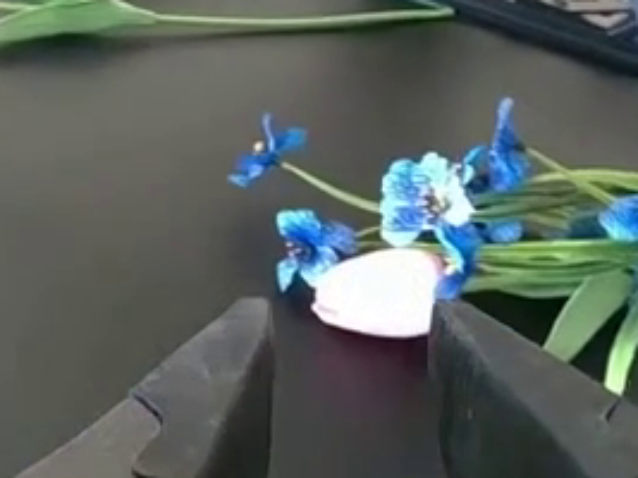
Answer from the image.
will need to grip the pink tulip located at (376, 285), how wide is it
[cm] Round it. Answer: 4 cm
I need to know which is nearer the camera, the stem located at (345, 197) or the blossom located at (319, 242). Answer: the blossom
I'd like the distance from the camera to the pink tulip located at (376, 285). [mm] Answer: 262 mm
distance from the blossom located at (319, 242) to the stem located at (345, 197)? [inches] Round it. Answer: 2 in
